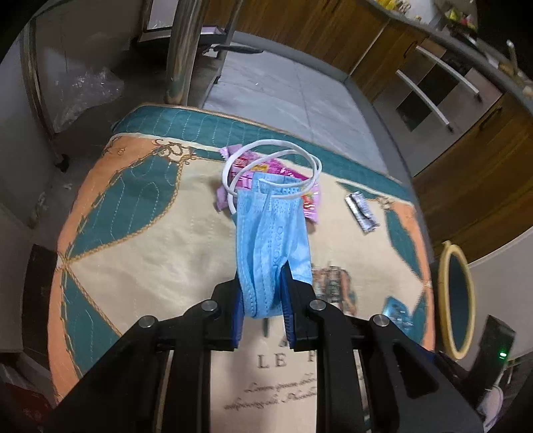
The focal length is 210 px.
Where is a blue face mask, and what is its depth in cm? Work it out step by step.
Location: (270, 226)
Edge pixels: (265, 173), (278, 314)
Apparent size = sqrt((278 - 265)^2 + (314 - 173)^2) = 142 px
Physical size ≈ 8.1 cm
Distance = focal length * physical size / apparent size = 210 * 8.1 / 142 = 12.0 cm
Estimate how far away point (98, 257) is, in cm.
13.0
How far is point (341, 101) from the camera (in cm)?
104.6
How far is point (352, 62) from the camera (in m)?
1.100
